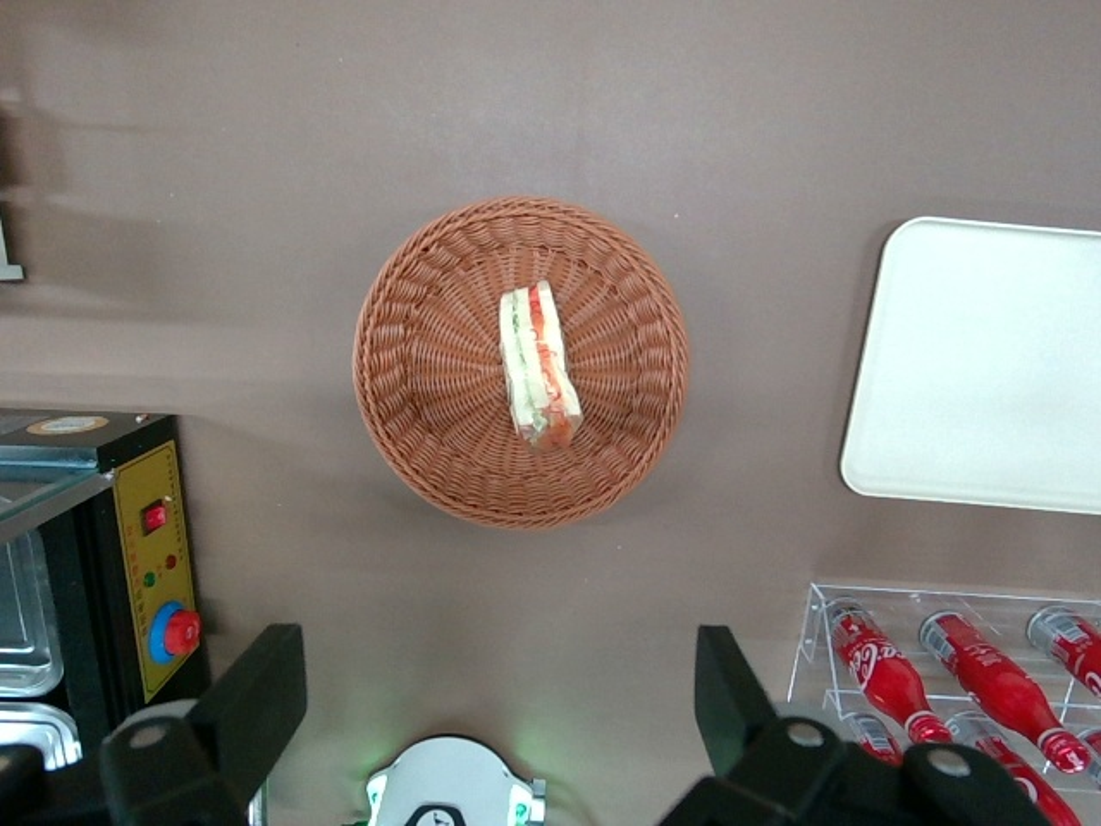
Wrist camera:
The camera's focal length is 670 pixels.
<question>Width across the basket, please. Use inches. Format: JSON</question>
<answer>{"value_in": 11.5}</answer>
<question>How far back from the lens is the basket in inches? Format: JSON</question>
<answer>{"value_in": 24.8}</answer>
